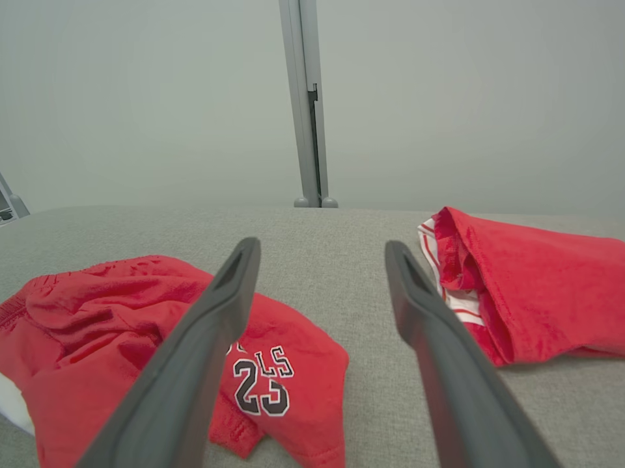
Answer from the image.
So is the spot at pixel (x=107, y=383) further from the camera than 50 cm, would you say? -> nope
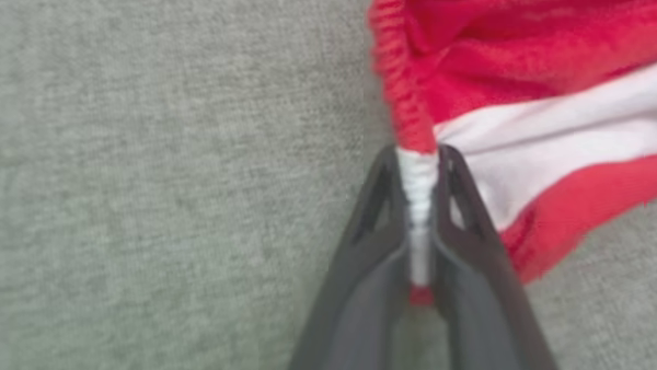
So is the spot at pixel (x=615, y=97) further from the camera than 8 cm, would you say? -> yep
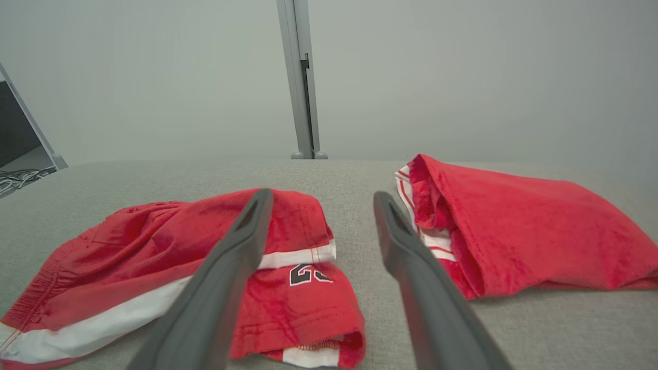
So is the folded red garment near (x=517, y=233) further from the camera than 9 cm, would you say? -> yep
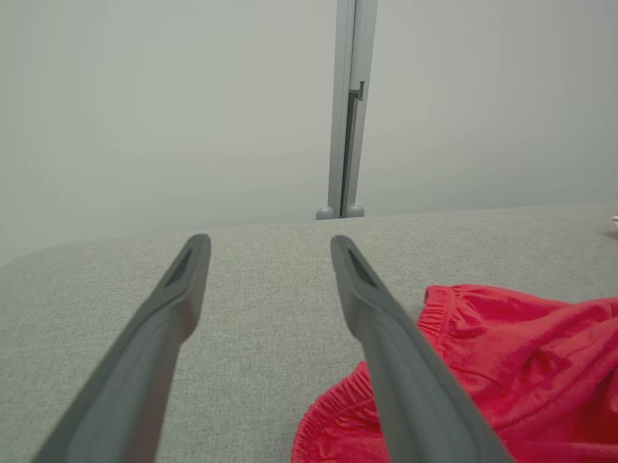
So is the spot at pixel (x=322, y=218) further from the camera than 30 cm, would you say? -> yep
